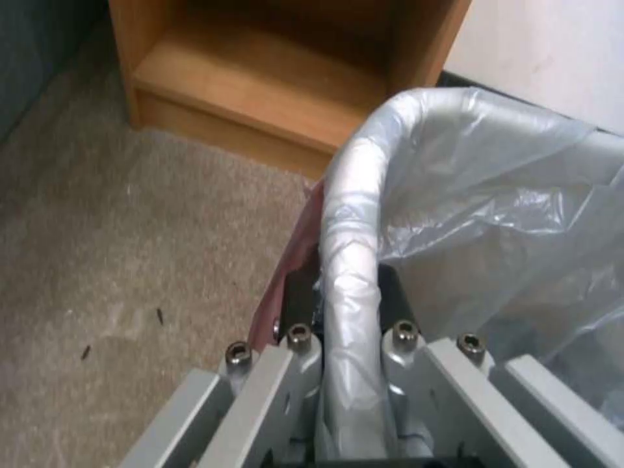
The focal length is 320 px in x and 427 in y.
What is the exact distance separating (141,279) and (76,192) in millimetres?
134

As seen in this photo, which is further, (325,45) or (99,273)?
(325,45)

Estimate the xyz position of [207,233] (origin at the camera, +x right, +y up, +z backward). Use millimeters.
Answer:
(-139, 5, -421)

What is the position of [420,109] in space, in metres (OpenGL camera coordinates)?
(0.055, 0.049, -0.160)

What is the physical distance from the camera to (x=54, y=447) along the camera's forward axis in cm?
28.2

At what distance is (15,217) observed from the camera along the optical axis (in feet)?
1.207

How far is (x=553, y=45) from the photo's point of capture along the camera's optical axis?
2.160 feet

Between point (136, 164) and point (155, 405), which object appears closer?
point (155, 405)

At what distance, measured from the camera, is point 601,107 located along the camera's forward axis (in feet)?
2.377

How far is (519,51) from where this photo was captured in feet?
2.207

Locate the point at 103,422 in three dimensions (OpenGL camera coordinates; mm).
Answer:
(-198, -130, -299)

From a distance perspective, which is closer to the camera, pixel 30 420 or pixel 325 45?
pixel 30 420

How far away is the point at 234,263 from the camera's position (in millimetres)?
410

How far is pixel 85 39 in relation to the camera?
1.722 ft

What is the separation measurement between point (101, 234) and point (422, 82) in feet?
1.376

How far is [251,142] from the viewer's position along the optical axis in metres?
0.481

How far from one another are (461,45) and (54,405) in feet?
2.644

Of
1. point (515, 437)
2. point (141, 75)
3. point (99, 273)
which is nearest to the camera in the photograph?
point (515, 437)

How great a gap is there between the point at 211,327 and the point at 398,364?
1.012 feet

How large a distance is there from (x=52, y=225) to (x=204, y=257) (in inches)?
6.94

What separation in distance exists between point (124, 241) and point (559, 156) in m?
0.424

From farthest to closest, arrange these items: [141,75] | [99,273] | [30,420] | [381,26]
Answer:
[381,26]
[141,75]
[99,273]
[30,420]

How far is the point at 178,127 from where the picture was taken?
476 millimetres
